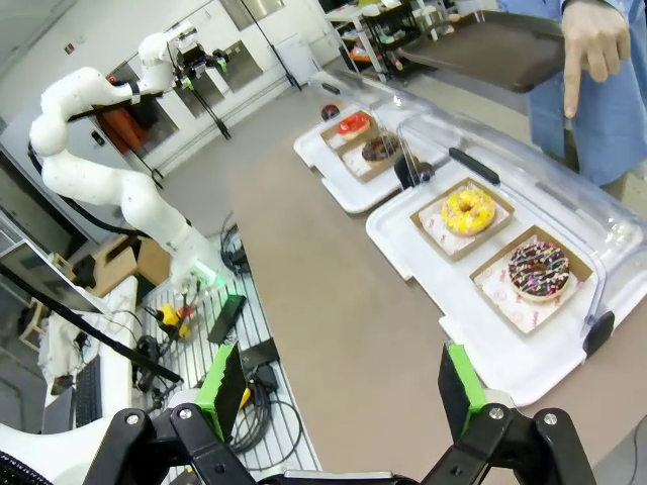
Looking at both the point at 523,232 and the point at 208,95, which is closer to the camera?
the point at 523,232

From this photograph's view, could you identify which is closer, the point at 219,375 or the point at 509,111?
the point at 219,375

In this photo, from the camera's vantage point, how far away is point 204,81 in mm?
3733

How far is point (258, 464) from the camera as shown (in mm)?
658

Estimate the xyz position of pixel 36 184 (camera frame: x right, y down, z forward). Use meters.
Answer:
(-3.371, -0.782, 3.310)

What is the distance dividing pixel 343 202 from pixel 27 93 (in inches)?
166.95

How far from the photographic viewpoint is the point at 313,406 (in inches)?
21.07

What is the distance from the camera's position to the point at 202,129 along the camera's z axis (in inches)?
157.85

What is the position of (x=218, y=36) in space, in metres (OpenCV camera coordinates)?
(-1.185, -2.403, 3.514)

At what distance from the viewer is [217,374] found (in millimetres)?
128

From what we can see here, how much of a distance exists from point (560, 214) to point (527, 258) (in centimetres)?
15.2

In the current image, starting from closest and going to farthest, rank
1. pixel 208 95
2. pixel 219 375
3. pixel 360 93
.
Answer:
pixel 219 375 → pixel 360 93 → pixel 208 95

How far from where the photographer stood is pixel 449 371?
131 millimetres

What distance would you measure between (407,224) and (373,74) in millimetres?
3188

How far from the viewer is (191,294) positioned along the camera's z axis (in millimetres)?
1055

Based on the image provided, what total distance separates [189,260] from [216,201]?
2.039m

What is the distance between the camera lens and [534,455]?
0.084 m

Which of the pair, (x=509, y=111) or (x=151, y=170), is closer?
(x=509, y=111)

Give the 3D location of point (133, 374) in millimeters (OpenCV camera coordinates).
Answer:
(-585, 379, 979)

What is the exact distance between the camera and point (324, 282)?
694mm

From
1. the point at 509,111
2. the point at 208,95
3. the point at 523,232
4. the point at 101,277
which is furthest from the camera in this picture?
the point at 208,95

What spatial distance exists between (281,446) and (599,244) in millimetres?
659

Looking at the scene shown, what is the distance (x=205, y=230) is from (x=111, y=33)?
101.18 inches
